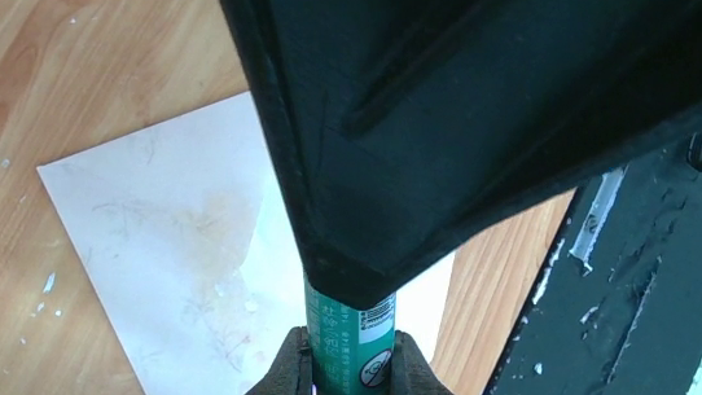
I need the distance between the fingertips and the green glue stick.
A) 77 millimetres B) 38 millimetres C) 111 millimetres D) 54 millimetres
B) 38 millimetres
